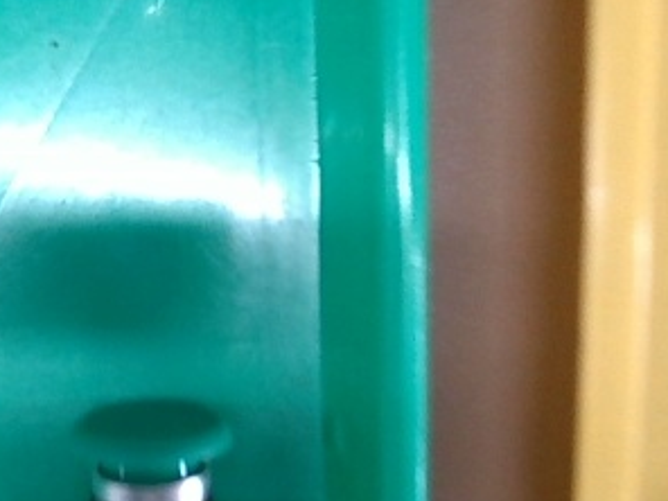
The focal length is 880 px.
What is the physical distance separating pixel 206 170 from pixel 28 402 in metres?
0.074

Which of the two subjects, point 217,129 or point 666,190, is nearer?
point 217,129

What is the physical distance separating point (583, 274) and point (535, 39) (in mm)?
62

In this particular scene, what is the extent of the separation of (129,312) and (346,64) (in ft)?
0.262

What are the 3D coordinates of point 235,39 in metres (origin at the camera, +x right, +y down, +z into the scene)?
(-0.025, -0.051, 0.219)

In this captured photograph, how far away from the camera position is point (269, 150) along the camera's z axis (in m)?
0.222

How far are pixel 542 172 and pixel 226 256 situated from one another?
8.3cm

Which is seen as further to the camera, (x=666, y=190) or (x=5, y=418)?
(x=666, y=190)

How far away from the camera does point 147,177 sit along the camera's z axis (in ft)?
0.708

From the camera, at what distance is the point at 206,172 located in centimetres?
21.9

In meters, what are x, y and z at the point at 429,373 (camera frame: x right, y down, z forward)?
(0.024, 0.032, 0.232)

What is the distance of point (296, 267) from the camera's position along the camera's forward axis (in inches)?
8.82

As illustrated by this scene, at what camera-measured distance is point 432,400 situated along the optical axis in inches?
9.17

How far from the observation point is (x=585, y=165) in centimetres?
21.2

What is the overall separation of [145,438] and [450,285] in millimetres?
87

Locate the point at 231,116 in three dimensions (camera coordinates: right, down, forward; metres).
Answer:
(-0.026, -0.033, 0.219)

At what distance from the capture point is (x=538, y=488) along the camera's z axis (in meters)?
0.239

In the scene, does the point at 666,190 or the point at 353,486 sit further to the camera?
the point at 666,190

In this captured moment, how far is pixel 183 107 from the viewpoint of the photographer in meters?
0.217

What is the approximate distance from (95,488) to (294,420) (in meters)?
0.055

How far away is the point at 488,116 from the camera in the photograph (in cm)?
23.2
